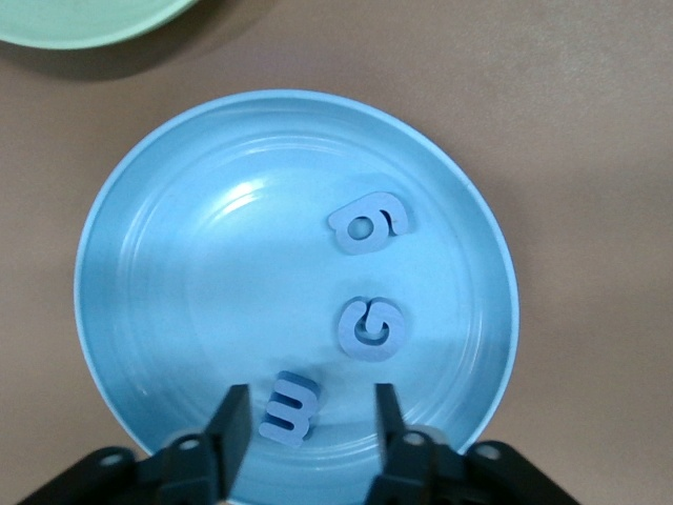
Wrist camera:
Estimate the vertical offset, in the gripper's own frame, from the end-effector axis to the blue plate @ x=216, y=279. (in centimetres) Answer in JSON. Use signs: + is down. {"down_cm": -4.3}
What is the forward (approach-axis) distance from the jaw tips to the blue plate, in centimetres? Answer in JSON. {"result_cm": 4.2}
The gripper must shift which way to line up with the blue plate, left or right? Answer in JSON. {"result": "left"}
